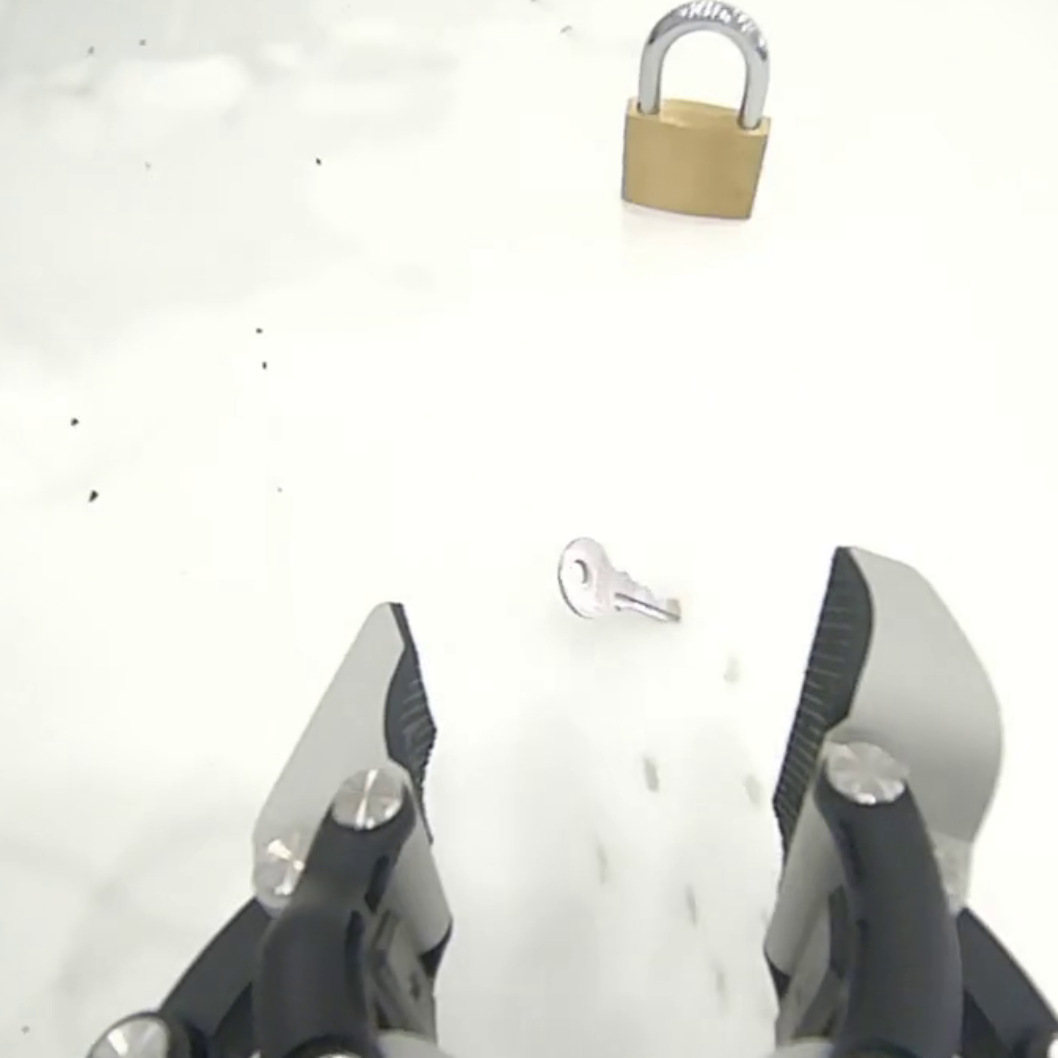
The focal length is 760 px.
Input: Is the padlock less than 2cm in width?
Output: no
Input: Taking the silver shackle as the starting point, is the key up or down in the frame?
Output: down
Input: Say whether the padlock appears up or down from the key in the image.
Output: up
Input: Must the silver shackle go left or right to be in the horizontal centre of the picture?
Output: left
